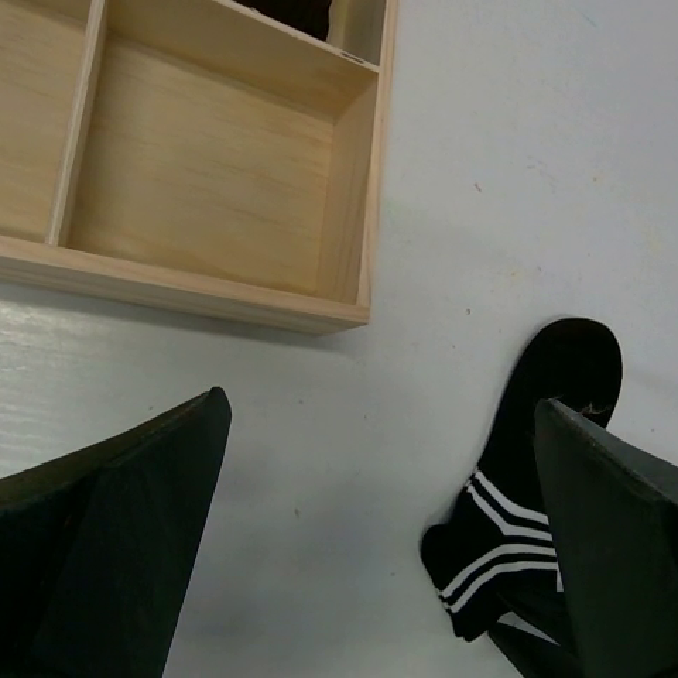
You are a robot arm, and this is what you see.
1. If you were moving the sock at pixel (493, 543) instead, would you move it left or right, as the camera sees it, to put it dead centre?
Left
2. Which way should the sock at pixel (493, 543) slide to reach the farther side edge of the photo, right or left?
Left
